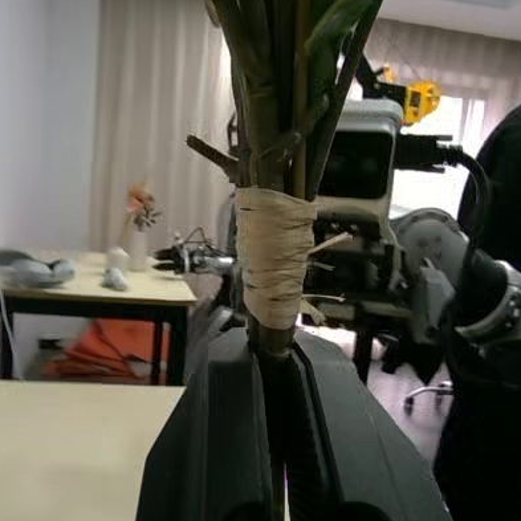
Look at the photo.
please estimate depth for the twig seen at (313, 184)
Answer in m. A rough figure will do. roughly 0.08 metres
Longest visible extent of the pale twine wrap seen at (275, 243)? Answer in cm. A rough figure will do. roughly 2 centimetres
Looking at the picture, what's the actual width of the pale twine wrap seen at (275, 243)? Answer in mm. roughly 10 millimetres
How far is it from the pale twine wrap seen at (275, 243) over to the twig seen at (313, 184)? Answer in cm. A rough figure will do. roughly 1 centimetre
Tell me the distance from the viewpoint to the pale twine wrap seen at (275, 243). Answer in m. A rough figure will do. roughly 0.08 metres
